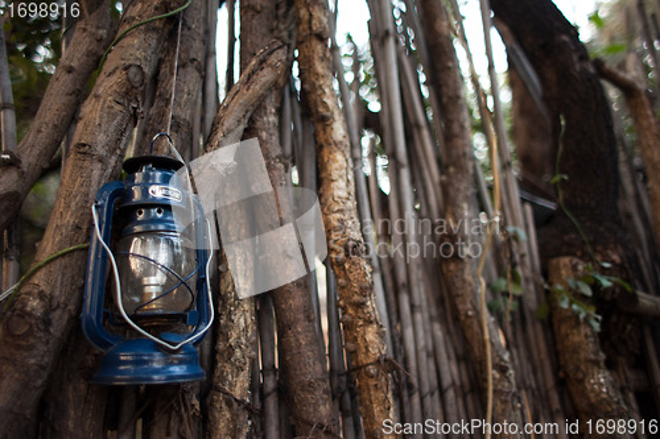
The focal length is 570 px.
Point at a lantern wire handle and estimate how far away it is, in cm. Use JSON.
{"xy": [118, 286], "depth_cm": 56.3}
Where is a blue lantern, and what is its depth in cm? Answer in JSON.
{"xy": [148, 277], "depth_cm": 60.4}
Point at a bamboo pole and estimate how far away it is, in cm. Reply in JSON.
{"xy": [396, 241], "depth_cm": 97.8}
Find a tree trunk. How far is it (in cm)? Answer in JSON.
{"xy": [582, 355], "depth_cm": 100.4}
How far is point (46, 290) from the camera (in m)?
0.613
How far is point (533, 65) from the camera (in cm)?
137.6
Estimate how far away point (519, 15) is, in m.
1.365
